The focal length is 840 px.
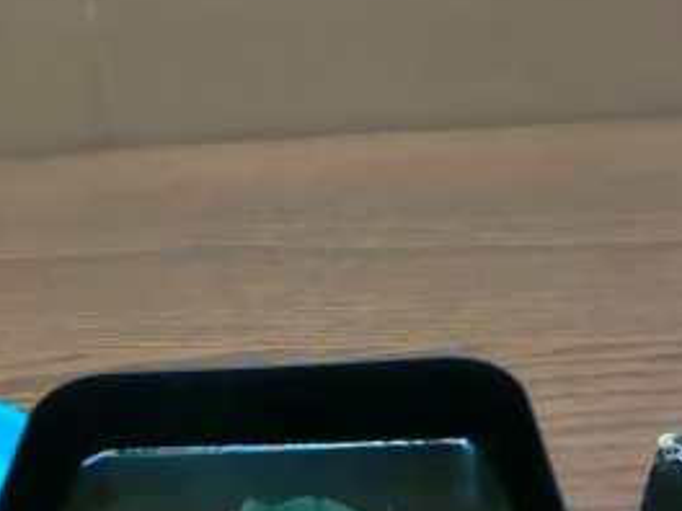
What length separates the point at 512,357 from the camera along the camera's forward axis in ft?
1.333

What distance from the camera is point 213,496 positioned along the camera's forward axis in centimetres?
33.2

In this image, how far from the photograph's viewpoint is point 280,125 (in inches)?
24.80

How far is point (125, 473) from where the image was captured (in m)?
0.343

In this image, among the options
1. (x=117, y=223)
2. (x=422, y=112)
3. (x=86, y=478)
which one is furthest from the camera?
(x=422, y=112)

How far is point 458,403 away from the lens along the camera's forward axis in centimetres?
34.1

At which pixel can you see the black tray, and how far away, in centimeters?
(282, 409), 34.4 centimeters

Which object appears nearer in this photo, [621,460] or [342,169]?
[621,460]

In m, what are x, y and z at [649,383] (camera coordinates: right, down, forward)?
(0.131, 0.054, 0.388)

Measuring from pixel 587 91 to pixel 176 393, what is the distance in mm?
414

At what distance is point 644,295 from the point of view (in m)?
0.442

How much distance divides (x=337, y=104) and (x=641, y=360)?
0.305 m

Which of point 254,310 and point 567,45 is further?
point 567,45

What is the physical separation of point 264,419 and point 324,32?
332mm

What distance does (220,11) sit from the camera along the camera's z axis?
22.75 inches

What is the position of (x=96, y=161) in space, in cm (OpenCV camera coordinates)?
(-18.5, -7.1, 61.4)

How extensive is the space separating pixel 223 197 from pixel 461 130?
0.186 metres

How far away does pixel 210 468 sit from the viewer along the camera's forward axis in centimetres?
34.4
